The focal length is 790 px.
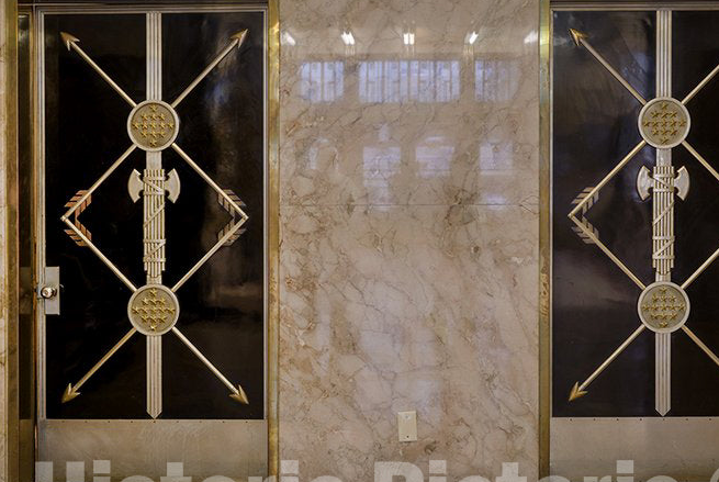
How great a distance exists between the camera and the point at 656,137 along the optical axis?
3.17m

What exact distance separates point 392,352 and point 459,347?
27 centimetres

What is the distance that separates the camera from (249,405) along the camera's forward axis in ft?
11.0

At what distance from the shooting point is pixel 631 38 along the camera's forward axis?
314cm

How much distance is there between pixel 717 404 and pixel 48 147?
298 centimetres

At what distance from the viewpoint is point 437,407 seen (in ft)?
10.4

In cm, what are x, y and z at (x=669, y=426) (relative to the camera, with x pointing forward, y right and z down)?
(328, 130, 78)

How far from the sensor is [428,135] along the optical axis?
10.1 ft

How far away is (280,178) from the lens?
3.13 meters

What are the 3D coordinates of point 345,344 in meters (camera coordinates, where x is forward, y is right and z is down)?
(3.18, -0.05, 0.41)

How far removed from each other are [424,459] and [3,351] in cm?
173

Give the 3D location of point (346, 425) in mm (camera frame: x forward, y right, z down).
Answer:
(3199, -50, 734)

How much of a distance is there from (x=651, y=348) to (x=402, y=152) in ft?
4.38

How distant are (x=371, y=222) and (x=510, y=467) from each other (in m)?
1.13

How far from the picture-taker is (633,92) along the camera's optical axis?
316 cm

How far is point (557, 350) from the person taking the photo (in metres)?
3.28

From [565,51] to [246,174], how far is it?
1414 millimetres

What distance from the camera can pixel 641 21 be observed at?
313 centimetres
